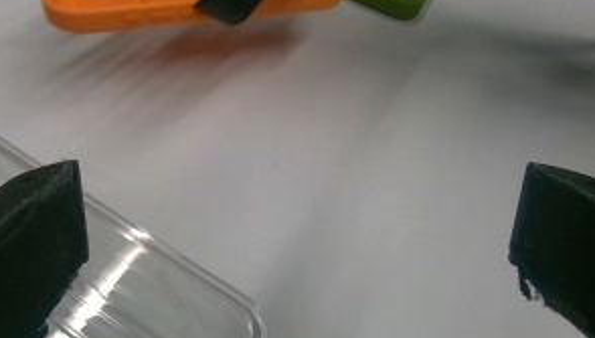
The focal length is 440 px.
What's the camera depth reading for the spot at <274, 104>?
~24.9 centimetres

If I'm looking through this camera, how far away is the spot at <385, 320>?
~18.6 centimetres

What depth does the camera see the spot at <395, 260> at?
~20.4 centimetres

